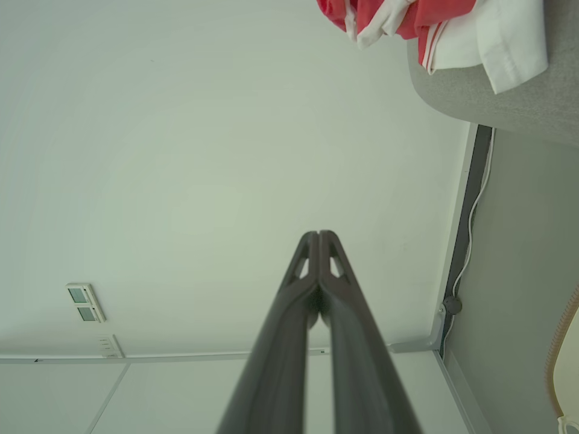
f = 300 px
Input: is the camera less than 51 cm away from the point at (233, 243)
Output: no
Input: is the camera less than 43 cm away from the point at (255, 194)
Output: no
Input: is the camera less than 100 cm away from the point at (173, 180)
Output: yes
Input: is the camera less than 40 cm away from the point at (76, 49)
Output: no
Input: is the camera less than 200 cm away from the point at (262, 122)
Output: yes
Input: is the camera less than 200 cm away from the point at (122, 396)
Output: yes
